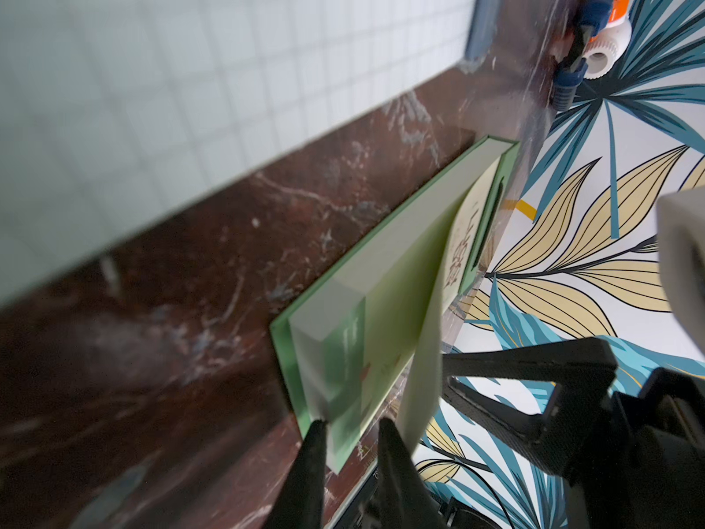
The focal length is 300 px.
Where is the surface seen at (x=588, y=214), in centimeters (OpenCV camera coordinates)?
(36.9, -7.4, 46.6)

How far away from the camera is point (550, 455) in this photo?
14.3 centimetres

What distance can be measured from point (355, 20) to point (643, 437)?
138mm

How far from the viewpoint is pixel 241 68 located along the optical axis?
3.1 cm

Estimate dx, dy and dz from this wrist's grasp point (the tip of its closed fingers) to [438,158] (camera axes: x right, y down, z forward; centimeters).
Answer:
(3.6, -9.1, 2.7)

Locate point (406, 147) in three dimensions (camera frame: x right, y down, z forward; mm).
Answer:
(17, -35, 95)

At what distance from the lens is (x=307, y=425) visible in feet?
0.353

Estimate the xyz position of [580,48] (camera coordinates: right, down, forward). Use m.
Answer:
(0.177, -0.158, 0.230)

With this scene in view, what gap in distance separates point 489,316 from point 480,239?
42.5 cm

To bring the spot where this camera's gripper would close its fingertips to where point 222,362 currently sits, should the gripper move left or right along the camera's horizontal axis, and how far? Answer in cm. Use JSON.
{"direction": "left", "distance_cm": 2.8}

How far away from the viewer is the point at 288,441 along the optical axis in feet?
0.361

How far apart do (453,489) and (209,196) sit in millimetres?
758

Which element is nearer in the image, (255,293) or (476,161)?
(255,293)

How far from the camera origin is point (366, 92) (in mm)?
48

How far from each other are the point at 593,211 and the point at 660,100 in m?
0.157

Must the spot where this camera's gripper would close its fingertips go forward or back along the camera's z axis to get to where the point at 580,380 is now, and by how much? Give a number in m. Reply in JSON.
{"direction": "forward", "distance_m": 0.029}

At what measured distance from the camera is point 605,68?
299 mm

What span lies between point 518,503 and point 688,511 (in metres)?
0.627

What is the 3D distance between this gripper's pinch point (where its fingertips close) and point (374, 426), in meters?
0.151

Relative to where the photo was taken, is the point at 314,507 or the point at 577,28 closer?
the point at 314,507

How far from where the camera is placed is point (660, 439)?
91mm

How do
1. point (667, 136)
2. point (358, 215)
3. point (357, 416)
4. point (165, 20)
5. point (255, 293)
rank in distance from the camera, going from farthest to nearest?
point (667, 136) > point (357, 416) > point (358, 215) > point (255, 293) > point (165, 20)

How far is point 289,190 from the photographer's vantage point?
62mm

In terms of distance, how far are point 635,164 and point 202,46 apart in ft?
1.975

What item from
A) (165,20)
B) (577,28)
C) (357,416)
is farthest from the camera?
(577,28)

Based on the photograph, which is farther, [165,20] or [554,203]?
[554,203]

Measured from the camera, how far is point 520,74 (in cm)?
17.5
